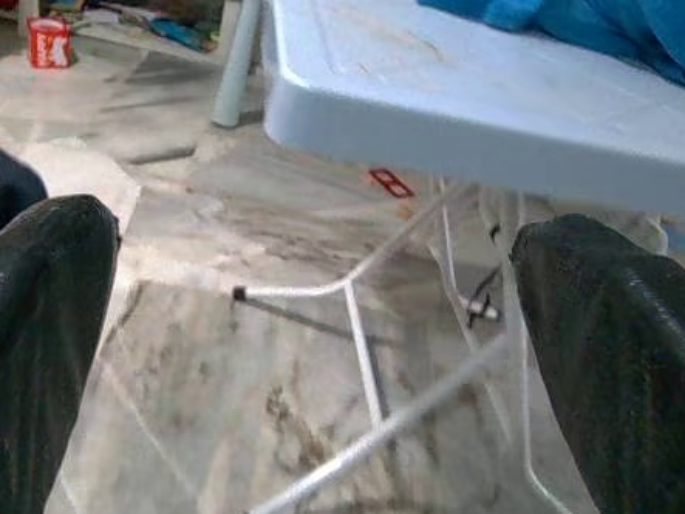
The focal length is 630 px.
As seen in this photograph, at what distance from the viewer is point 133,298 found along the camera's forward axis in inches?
46.14

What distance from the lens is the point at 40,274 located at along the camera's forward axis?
6.9cm

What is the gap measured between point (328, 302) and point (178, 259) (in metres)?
0.326

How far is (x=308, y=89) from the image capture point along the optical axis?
33.7 centimetres

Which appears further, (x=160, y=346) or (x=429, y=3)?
(x=160, y=346)

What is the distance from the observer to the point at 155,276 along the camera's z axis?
4.050 feet

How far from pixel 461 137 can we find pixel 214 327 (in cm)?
89.2

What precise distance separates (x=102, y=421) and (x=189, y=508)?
0.193 m

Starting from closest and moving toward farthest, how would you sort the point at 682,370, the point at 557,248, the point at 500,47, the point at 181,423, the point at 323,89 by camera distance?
the point at 682,370, the point at 557,248, the point at 323,89, the point at 500,47, the point at 181,423

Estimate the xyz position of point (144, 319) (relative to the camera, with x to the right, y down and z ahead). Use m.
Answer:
(-0.365, 0.117, 1.138)

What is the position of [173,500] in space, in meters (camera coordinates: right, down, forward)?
(-0.241, 0.347, 0.891)

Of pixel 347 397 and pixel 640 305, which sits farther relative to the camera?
pixel 347 397

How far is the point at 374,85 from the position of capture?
13.95 inches

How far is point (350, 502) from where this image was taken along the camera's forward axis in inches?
38.25

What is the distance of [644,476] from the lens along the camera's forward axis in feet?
0.237

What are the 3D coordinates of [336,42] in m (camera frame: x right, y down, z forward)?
(-0.004, -0.137, 0.400)

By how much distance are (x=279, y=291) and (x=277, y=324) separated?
63 mm

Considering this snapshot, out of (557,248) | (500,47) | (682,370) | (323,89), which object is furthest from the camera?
(500,47)

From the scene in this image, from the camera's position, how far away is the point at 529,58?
48.4 cm

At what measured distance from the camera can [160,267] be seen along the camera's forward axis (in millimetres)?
1263

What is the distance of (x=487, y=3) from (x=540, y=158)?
0.737 feet

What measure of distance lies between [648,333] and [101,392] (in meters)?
1.035

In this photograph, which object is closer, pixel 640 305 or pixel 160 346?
pixel 640 305
